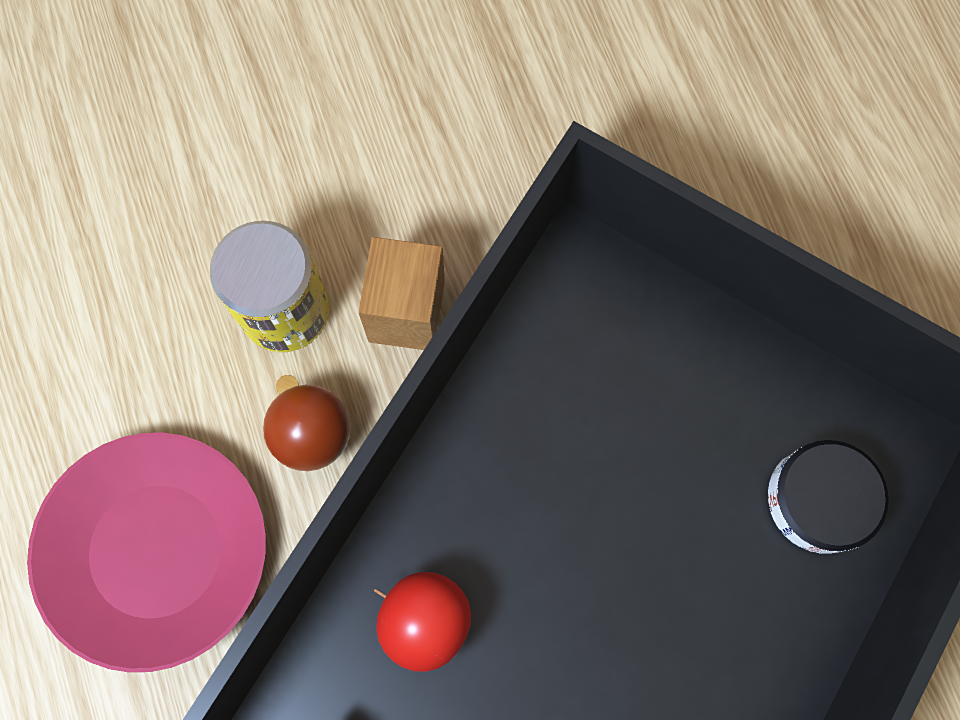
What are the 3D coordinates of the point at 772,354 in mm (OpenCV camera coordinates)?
(240, -5, 855)

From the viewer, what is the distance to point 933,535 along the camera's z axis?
78.6 cm

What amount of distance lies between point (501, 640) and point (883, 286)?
0.431 m

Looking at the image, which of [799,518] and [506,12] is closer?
[799,518]

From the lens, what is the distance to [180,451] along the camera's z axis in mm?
812

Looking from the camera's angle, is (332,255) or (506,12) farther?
(506,12)

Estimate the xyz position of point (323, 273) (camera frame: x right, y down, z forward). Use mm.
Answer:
(-131, -72, 870)

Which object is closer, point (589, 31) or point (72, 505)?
point (72, 505)

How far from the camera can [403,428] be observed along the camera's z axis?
76.8cm

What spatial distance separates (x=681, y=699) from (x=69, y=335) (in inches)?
22.27

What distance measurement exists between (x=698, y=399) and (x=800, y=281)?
13.0 centimetres

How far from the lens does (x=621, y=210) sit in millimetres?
840

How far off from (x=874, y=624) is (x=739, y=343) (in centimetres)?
24.1

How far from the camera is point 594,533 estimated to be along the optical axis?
2.680 feet

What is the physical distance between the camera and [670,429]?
83.8cm

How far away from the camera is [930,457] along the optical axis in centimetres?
83.5

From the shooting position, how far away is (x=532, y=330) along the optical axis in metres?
0.857
